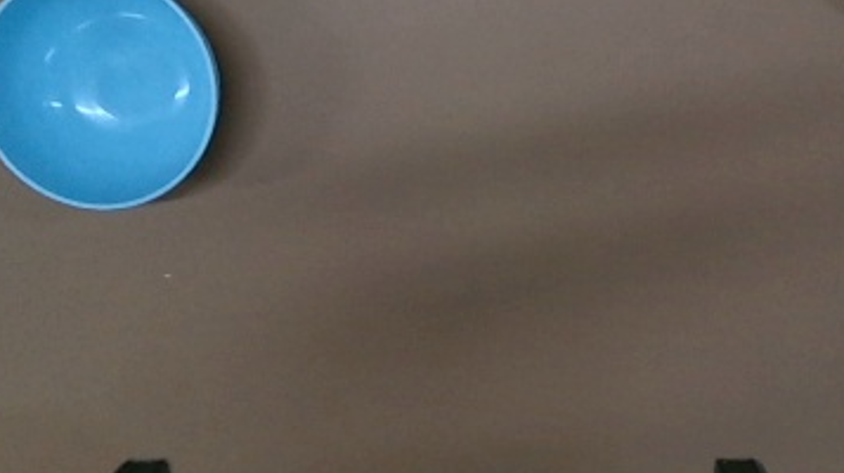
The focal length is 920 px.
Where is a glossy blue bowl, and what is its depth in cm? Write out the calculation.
Pixel: (95, 74)
Opposite edges: (12, 170), (177, 5)
Span in the image = √((177 − 12)² + (170 − 5)²) = 233 px
Actual span ≈ 13.4 cm
Depth = focal length × actual span / span in the image = 920 × 13.4 / 233 = 52.9 cm
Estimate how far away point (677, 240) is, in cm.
56.6
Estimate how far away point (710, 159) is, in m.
0.558
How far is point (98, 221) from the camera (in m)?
0.564
